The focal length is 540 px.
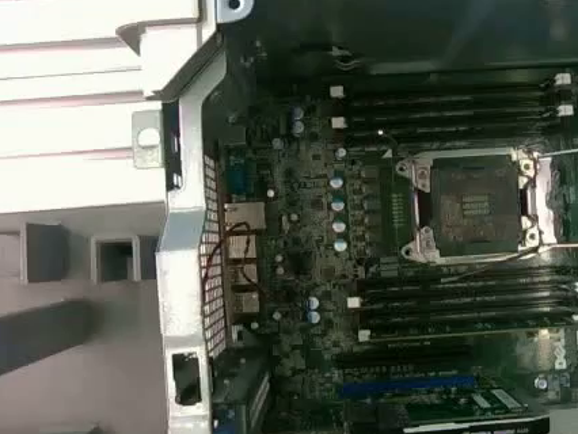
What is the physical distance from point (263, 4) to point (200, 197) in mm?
86

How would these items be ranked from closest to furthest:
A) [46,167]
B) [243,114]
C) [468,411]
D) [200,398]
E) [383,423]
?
[383,423]
[200,398]
[468,411]
[243,114]
[46,167]

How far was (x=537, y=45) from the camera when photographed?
315 mm

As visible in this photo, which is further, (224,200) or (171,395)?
(224,200)

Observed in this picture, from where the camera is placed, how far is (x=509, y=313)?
0.34m

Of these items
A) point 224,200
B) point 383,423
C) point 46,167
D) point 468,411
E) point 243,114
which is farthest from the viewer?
point 46,167

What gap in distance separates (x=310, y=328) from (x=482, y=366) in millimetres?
118

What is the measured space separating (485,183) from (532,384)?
13.8 cm

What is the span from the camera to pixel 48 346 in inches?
13.13

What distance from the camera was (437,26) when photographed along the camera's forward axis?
275 mm

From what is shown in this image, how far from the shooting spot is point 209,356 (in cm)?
22.1

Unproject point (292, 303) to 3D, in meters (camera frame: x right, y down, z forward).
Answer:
(0.003, 0.057, 0.357)

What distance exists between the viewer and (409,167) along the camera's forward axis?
13.95 inches

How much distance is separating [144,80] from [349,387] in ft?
0.76

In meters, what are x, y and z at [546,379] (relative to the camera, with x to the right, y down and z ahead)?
(0.172, 0.109, 0.341)

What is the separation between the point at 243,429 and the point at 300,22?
193 millimetres

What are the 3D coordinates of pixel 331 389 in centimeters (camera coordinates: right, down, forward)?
(2.8, 11.4, 35.2)

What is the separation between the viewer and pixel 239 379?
28.6 cm

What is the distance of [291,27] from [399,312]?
0.628 ft

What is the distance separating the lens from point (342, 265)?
1.168ft

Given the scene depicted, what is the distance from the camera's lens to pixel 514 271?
0.34 meters

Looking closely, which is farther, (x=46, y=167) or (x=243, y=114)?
(x=46, y=167)

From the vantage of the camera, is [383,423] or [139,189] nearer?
[383,423]
